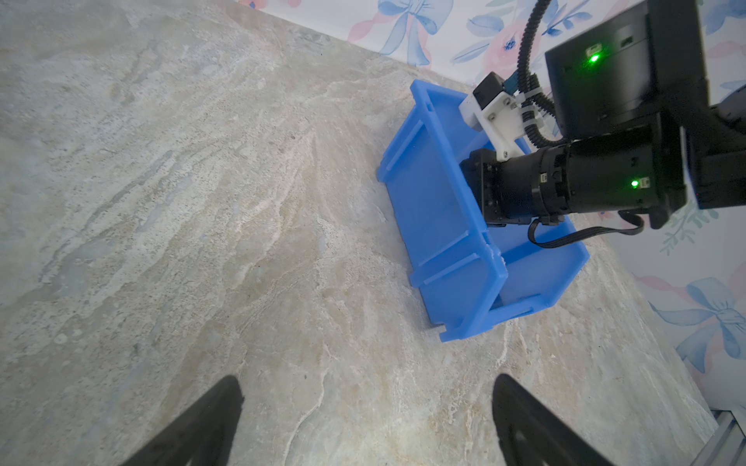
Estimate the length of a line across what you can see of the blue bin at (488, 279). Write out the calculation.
Real size ~ 23.3 cm
Edge pixels: (392, 140), (529, 314)
Apparent size = sqrt((529 - 392)**2 + (314 - 140)**2) = 221 px
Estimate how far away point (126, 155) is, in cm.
22.4
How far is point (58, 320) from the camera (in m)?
0.168
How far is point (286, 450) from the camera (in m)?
0.189
